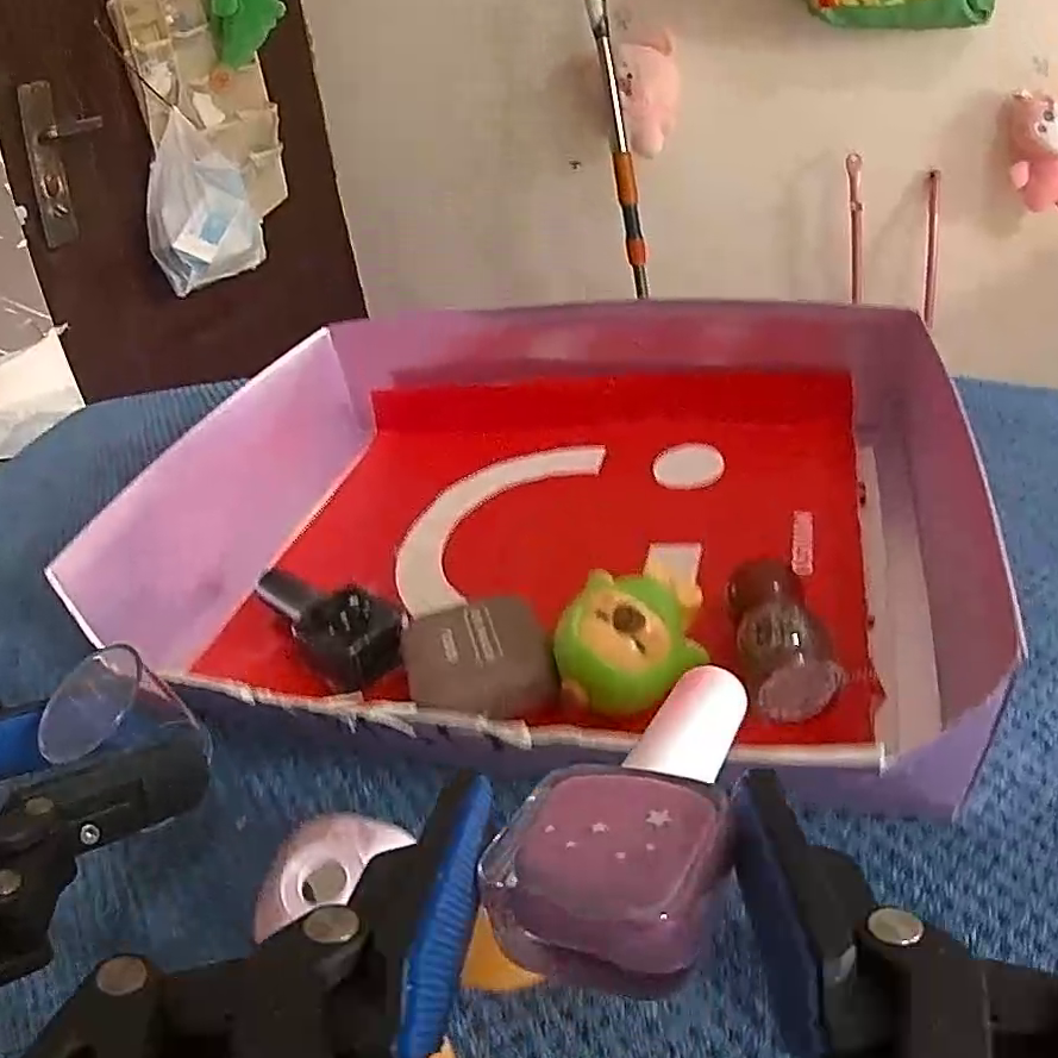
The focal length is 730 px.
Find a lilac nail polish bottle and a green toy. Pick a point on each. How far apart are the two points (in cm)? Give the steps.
Lilac nail polish bottle: at (603, 876), depth ≈ 10.3 cm
Green toy: at (623, 644), depth ≈ 21.4 cm
Offset in the image plane ≈ 2.9 cm
Depth offset = 21.4 - 10.3 = 11.1 cm
Total distance = √(offset in the image plane² + depth offset²) = √(2.9² + 11.1²) = 11.5 cm
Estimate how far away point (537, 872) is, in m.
0.105
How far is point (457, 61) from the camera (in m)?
1.111
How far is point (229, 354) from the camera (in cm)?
112.7
